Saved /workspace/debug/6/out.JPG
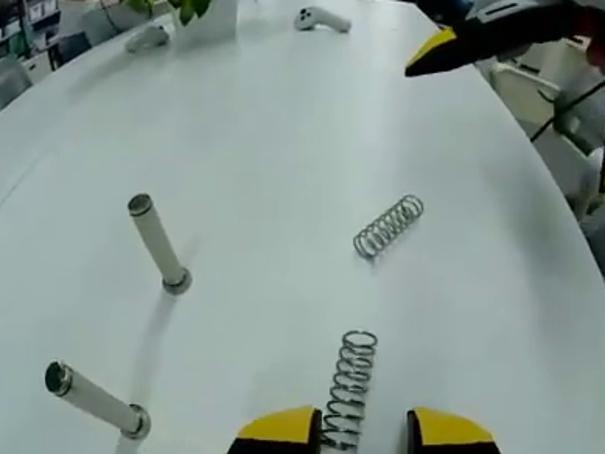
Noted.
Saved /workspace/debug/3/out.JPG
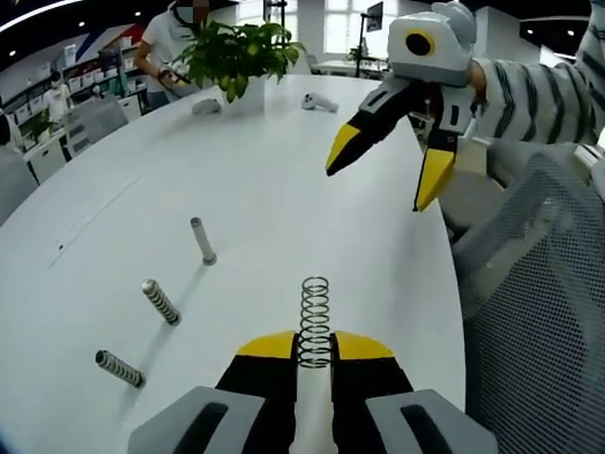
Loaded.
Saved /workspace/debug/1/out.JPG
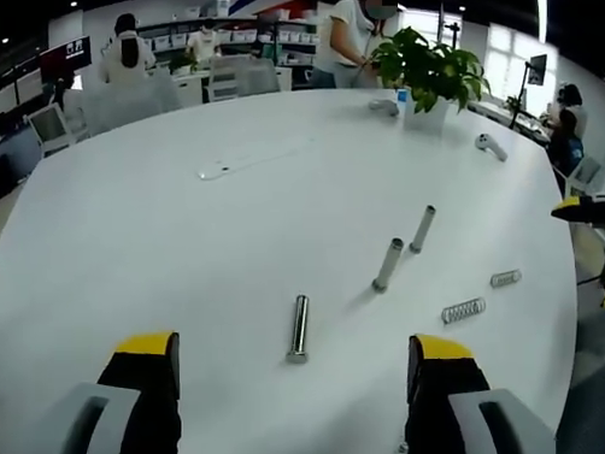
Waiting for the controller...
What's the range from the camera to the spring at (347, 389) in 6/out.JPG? That's 13 cm.
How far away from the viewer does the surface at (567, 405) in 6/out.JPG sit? Depth: 11 cm.
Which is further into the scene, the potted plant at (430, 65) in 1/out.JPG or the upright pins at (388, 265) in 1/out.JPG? Probably the potted plant.
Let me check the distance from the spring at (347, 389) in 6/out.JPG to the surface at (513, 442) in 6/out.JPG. My estimate is 8 cm.
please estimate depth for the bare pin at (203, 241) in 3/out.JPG Roughly 24 cm.
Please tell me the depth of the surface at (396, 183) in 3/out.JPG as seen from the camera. Around 38 cm.
